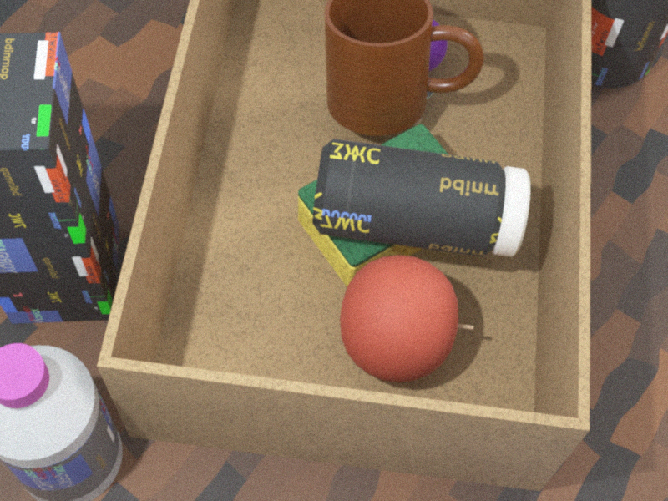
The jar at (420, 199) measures 2.3 inches across.
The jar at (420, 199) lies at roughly 24.1 inches from the camera.
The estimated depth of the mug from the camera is 26.0 inches.
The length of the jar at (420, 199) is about 5.1 inches.
